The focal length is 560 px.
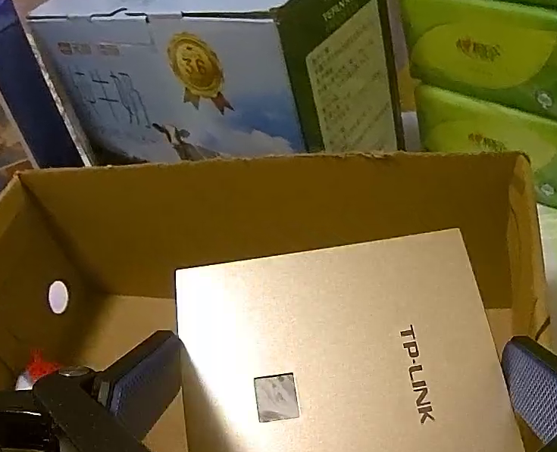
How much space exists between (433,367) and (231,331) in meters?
0.050

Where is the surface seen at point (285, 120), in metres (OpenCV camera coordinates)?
(0.004, -0.061, 0.325)

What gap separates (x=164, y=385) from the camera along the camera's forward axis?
12.3 cm

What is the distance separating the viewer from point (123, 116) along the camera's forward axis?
1.405 ft

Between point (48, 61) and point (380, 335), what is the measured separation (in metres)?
0.412

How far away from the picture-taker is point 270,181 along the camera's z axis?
31.1 centimetres

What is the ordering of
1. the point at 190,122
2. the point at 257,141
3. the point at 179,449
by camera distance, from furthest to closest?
the point at 190,122
the point at 257,141
the point at 179,449

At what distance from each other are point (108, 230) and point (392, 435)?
0.300m

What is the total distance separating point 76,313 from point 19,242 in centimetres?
8.4

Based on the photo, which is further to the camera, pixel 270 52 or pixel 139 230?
pixel 139 230

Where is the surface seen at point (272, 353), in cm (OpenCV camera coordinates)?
(-0.2, 3.0, 13.4)

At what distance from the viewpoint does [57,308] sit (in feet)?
1.334

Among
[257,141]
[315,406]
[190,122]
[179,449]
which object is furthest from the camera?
[190,122]

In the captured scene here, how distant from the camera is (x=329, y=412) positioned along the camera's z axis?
4.93 inches

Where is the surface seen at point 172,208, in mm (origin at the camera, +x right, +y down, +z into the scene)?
(-66, -10, 347)

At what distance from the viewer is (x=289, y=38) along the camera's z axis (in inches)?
11.51

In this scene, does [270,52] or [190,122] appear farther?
[190,122]

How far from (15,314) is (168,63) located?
19.9 centimetres

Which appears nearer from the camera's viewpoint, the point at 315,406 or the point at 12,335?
the point at 315,406

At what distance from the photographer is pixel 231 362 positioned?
0.439 ft

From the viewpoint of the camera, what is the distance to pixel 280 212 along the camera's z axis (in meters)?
0.326

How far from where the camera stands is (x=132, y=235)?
1.238 feet

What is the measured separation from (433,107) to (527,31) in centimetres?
11.1
